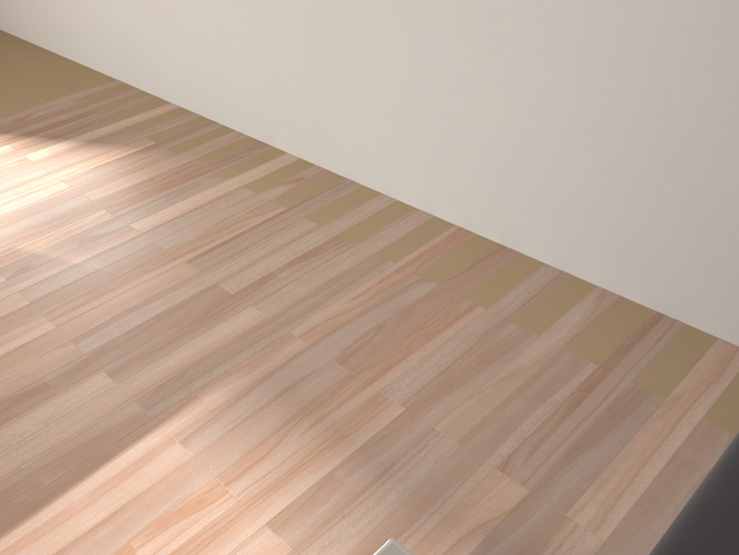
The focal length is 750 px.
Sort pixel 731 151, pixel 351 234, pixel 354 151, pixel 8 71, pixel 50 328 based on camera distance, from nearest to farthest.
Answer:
pixel 731 151 → pixel 50 328 → pixel 351 234 → pixel 354 151 → pixel 8 71

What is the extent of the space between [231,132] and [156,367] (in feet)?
4.74

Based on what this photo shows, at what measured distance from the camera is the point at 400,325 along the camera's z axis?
2.04m

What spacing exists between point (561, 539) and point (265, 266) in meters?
1.19

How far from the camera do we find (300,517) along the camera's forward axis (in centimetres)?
157

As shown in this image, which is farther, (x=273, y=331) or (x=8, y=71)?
(x=8, y=71)

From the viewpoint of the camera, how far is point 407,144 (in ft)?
7.94

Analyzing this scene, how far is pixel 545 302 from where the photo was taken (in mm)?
2079

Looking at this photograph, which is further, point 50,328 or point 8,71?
point 8,71

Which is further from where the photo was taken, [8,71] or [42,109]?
[8,71]

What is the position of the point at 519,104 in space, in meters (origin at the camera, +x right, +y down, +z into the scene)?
(0.41, -0.47, 2.01)

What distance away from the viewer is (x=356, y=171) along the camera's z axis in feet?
8.80

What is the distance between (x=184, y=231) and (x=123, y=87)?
1.52 m

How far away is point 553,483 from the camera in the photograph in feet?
5.24

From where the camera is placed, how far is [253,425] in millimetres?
1782

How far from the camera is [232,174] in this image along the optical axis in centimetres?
282

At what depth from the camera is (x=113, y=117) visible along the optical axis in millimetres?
3357

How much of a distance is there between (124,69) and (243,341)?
2205 mm

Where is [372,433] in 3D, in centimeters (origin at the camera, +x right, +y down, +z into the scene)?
(1, 35, 174)

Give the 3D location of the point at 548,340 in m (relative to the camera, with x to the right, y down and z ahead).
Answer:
(0.46, 0.16, 1.95)

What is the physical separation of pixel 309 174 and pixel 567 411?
1.41 meters

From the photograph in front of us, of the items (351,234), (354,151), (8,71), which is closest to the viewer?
(351,234)

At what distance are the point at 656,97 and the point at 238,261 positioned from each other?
129 cm
